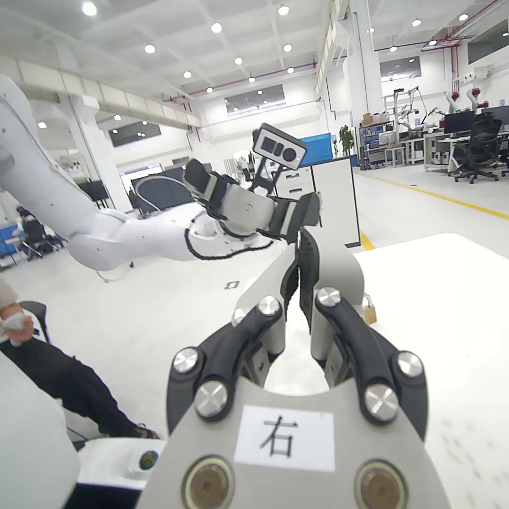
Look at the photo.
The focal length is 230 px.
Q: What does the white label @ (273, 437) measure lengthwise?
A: Approximately 2.2 centimetres.
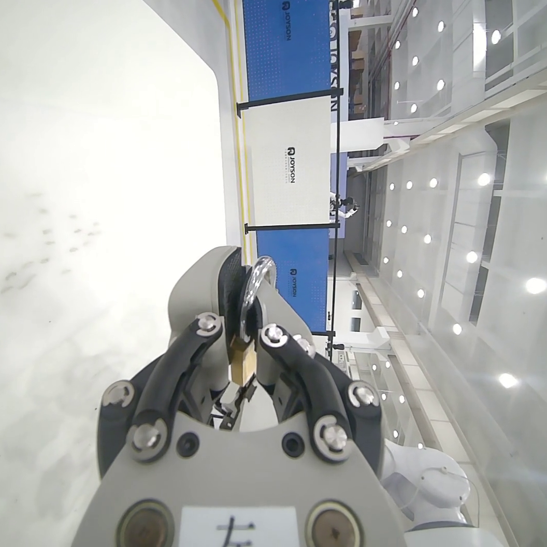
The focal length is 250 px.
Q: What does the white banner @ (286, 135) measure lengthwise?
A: Approximately 147.9 centimetres.
